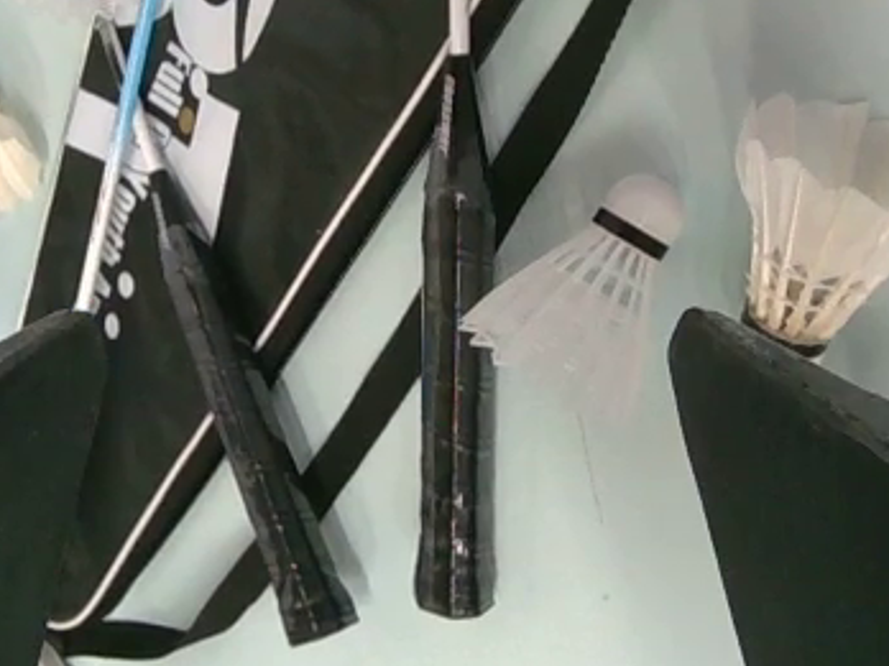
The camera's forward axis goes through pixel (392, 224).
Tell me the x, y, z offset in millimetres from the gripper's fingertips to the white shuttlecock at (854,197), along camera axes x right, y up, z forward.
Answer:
(118, 23, 101)
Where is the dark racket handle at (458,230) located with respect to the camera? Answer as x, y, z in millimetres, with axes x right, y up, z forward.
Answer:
(24, -3, 354)
